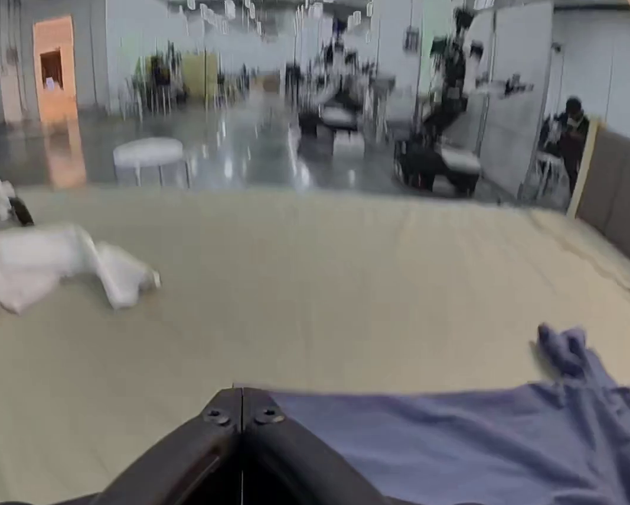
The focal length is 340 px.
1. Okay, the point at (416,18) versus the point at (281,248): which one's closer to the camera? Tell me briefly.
The point at (281,248) is in front.
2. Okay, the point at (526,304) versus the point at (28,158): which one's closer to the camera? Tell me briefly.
The point at (526,304) is in front.
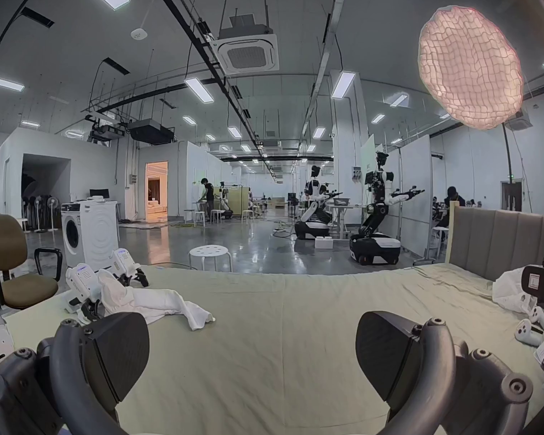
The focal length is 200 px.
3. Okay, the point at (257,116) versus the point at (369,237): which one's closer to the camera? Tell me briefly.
The point at (369,237) is in front.
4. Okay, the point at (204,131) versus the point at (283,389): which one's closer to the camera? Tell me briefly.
The point at (283,389) is in front.
